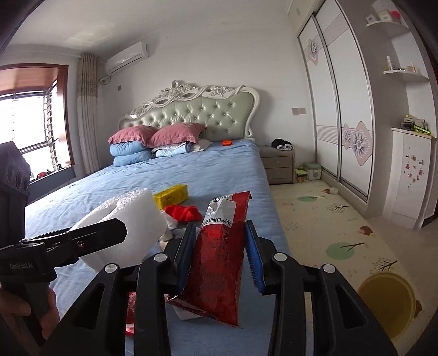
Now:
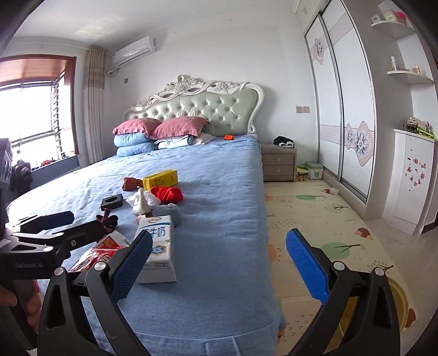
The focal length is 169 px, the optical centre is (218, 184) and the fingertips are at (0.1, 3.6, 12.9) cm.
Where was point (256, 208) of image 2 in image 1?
[277, 222]
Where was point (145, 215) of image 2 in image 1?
[168, 241]
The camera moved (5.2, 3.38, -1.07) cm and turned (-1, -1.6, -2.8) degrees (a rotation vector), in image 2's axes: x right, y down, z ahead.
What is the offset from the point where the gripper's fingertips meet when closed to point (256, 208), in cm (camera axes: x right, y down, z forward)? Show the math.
Same point in image 1: (277, 222)
Lens distortion: too large to triangulate
Depth ~ 36.7 cm
Right of the camera ~ 8.5 cm
Down from the camera ~ 5.3 cm
Offset = (right, down, depth) - fingertips = (8.5, 5.3, 36.7) - (0.1, 3.6, 12.9) = (8.4, 1.7, 23.8) cm
Between the fingers? no
